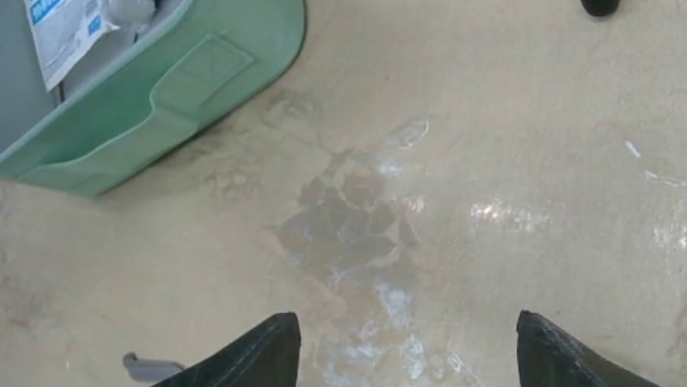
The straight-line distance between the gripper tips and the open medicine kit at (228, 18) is 23.2 centimetres.
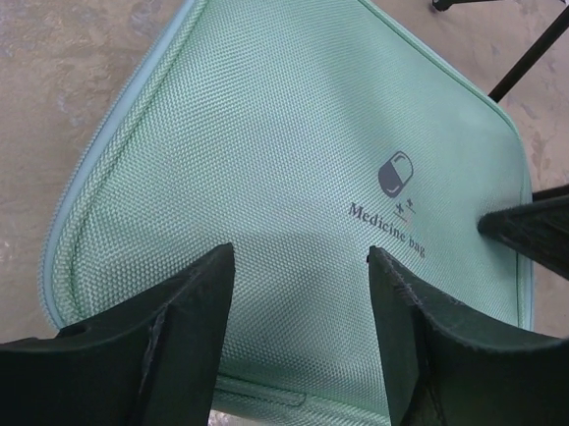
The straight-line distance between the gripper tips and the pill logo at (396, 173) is 8.8 centimetres.
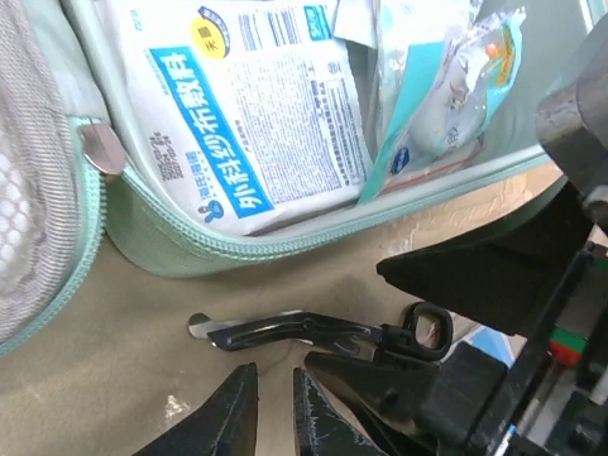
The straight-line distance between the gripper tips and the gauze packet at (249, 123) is 11.1 centimetres.
